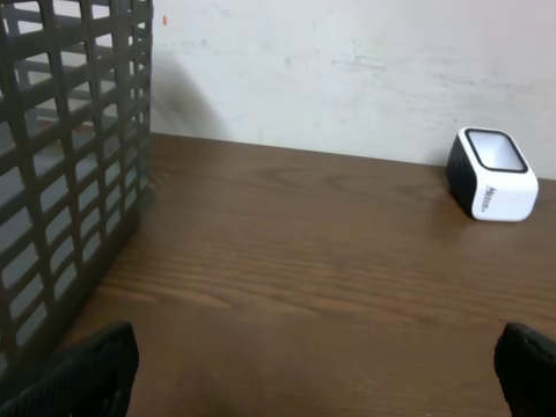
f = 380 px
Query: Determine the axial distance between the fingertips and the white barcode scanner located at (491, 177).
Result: About 14.6 in.
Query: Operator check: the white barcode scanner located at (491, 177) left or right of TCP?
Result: Right.
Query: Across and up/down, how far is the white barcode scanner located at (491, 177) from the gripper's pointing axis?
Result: Right: 8.7 in, then down: 3.9 in.
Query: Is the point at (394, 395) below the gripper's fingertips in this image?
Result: Yes.
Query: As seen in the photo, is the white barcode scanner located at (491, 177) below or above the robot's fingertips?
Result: Above.
